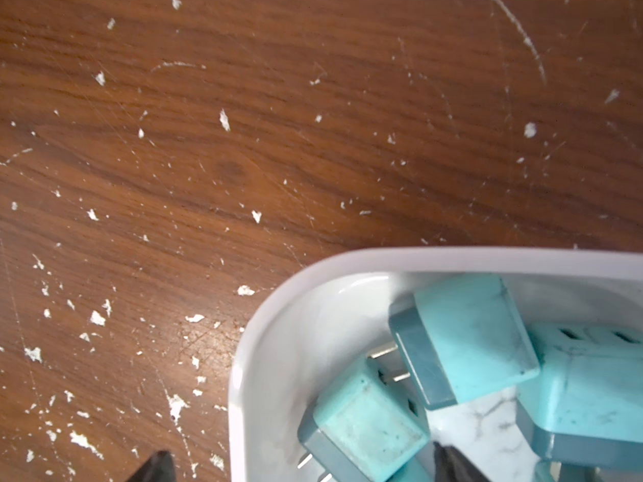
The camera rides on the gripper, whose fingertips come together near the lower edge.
Moving straight along its axis, the tool tip reaches the level of the teal plug at (595, 407) after 2.9 cm.
Seen from the wrist camera, the teal plug at (595, 407) is offset from the fingertips by 11.1 cm to the right.
